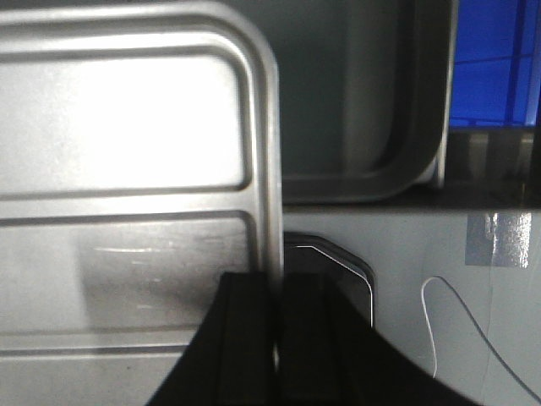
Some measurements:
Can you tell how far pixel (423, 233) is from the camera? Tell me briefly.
Approximately 88.7 cm.
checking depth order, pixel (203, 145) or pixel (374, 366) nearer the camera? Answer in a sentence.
Pixel (374, 366) sits closer.
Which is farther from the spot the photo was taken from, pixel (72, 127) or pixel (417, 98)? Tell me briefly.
Looks like pixel (417, 98).
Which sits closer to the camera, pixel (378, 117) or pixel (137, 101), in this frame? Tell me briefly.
Pixel (137, 101), it seems.
